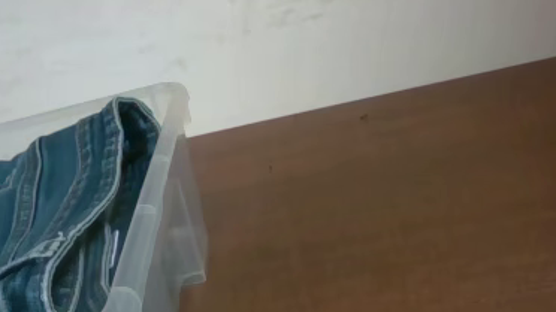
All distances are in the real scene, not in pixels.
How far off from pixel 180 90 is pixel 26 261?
0.643ft

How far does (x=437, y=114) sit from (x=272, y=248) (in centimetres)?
26.6

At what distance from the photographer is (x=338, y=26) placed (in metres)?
0.591

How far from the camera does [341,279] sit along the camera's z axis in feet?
1.156

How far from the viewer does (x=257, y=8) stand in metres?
0.574

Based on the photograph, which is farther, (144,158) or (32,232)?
(144,158)

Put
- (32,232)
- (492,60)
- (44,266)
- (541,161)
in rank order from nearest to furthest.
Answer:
(44,266)
(32,232)
(541,161)
(492,60)

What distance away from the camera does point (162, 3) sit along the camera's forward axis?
0.561 meters

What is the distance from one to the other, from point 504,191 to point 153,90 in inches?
11.54

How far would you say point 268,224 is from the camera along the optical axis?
0.428 meters

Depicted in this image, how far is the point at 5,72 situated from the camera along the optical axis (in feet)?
1.895

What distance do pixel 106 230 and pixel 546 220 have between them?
31.0 cm

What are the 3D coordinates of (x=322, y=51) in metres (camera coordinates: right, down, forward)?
(0.051, -0.126, 0.603)

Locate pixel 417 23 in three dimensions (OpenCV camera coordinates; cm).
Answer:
(16.1, -15.6, 59.8)

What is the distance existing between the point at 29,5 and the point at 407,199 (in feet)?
1.546

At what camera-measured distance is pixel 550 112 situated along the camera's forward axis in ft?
1.677

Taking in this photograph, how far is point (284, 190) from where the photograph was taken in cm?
47.4

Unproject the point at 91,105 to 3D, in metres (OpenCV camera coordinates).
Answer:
(-0.152, -0.041, 0.382)

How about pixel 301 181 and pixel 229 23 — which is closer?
pixel 301 181

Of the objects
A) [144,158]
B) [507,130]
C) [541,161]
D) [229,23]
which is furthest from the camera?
[229,23]

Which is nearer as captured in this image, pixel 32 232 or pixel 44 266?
pixel 44 266

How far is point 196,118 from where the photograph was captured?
2.054ft

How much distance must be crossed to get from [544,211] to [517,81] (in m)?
0.253
